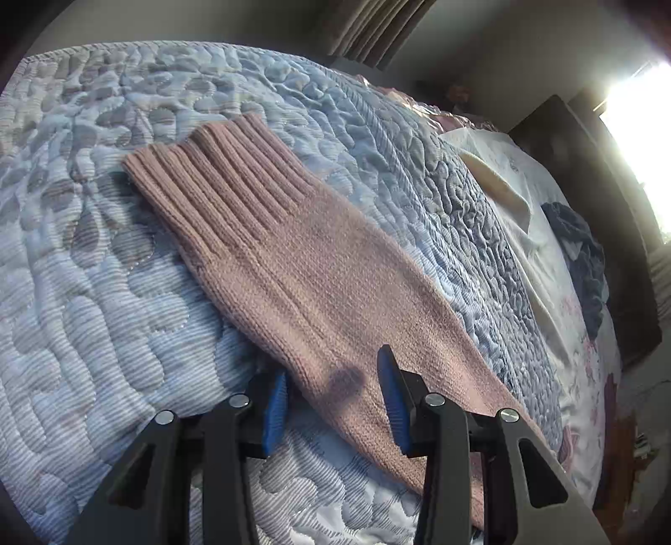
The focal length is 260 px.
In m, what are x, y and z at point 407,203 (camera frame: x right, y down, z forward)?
(0.061, -0.070, 0.206)

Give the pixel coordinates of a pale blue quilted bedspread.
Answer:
[105, 294]

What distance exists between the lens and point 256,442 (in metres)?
0.062

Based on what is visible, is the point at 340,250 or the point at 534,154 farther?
the point at 534,154

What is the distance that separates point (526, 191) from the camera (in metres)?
0.611

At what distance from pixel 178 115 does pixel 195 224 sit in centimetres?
8.3

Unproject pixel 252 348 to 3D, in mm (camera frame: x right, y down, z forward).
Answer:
(-36, 27, 105)

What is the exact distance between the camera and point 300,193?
14.3 cm

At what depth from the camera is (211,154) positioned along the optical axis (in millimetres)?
111

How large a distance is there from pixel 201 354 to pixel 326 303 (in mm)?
66

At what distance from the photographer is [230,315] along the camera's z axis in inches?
3.95

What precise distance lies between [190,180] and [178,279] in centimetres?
5.0

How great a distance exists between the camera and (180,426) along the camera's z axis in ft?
0.202

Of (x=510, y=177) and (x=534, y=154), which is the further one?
(x=534, y=154)

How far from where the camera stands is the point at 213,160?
0.368 ft

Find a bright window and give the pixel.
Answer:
[638, 126]

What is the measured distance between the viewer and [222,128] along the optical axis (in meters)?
0.118

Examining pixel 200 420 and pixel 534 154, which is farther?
pixel 534 154

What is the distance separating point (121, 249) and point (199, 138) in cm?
7.2
